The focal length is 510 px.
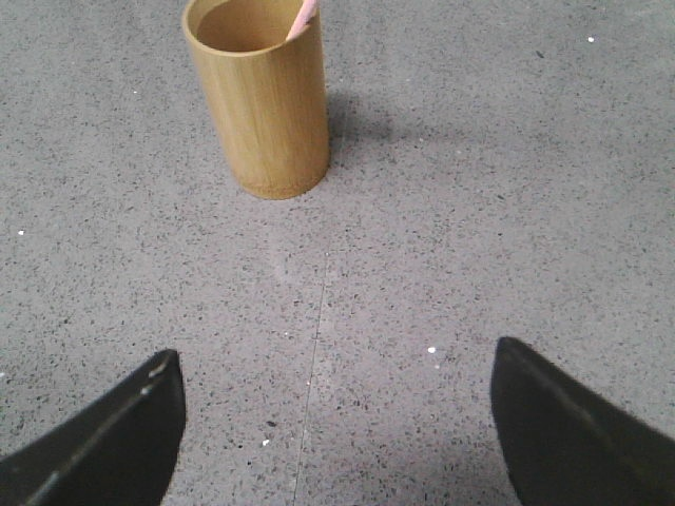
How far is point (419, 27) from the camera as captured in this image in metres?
0.502

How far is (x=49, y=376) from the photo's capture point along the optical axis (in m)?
0.323

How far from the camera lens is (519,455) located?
0.102 metres

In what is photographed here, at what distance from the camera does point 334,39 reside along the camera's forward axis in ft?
1.636

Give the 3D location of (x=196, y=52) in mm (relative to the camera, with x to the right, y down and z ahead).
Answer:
(-80, -106, 289)

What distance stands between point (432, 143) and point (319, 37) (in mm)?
147

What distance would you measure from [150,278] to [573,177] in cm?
31.5

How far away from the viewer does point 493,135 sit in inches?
16.41

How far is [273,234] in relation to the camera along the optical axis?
37.4cm

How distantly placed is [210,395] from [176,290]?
0.261ft

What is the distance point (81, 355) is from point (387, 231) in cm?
21.7

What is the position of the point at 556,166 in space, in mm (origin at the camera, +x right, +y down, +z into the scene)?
(164, -58, 396)

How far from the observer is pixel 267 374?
31.6 centimetres

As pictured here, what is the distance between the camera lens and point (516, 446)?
104 millimetres

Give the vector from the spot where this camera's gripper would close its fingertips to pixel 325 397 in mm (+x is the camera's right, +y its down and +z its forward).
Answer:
(-10, 61, 189)

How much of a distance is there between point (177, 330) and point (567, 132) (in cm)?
33.1

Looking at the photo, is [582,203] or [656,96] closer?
[582,203]

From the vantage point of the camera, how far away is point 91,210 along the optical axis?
0.395 metres

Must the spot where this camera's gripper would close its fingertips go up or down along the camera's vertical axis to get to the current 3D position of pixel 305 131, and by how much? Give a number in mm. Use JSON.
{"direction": "up", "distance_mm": 105}

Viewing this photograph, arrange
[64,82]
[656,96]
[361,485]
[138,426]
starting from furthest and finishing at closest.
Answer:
[64,82] > [656,96] > [361,485] > [138,426]

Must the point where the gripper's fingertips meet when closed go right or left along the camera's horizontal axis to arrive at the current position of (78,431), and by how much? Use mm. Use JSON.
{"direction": "left", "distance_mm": 41}

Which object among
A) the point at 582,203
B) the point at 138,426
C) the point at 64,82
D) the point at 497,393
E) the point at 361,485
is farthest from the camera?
the point at 64,82

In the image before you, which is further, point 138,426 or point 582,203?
point 582,203

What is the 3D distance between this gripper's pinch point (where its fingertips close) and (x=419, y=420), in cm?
19.7

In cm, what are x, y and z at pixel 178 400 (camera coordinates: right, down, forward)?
(-3.4, 3.3, 10.8)

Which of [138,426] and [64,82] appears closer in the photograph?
[138,426]

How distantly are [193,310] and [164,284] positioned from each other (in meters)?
0.031
